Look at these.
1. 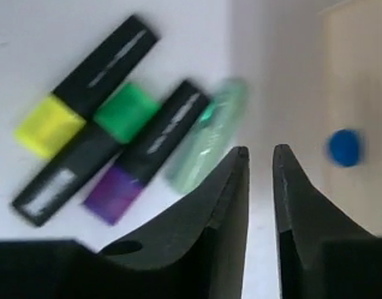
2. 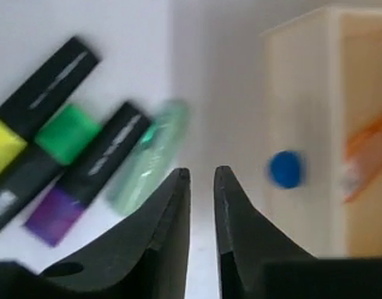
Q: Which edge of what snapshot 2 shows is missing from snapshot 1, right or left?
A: Right.
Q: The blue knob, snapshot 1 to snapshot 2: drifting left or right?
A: Left.
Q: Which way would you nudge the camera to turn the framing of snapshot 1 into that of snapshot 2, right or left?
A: Right.
